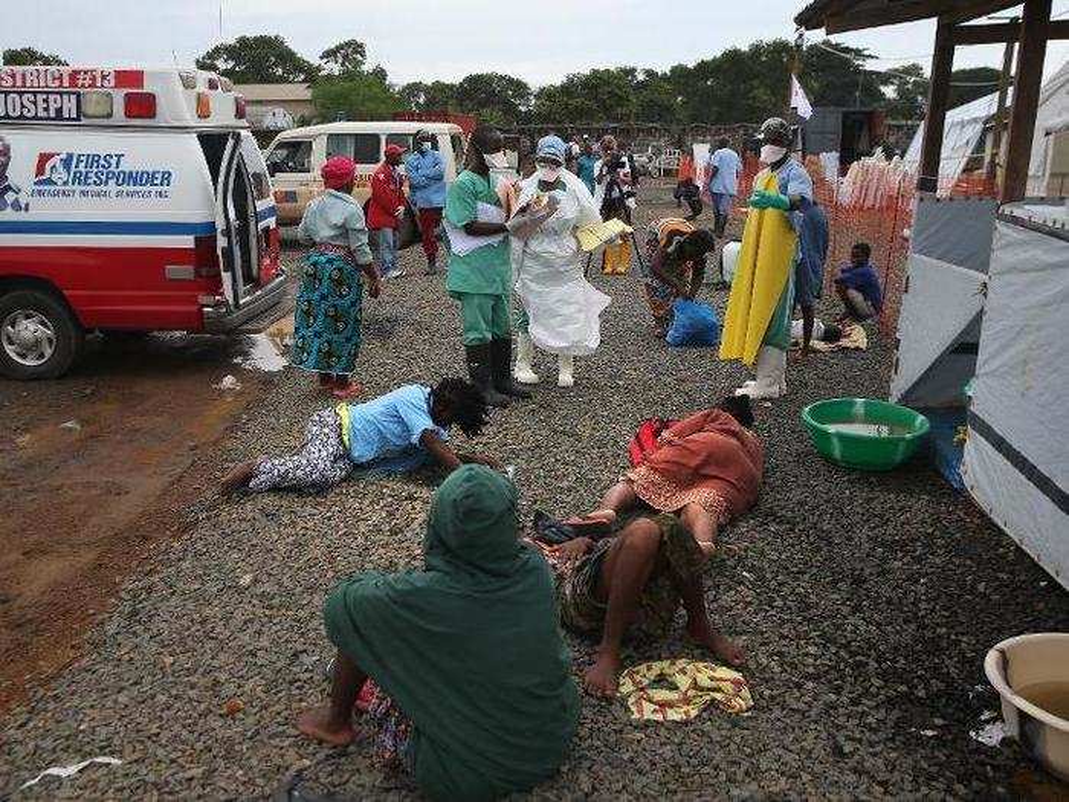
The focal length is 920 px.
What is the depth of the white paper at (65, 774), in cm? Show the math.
Opposite edges: (22, 784), (122, 759)
Real size ~ 32.0 cm
Size in pixels = sqrt((122 - 22)**2 + (784 - 759)**2) = 103 px
Distance from the camera = focal length * real size / size in pixels = 920 * 32.0 / 103 = 285.8 cm
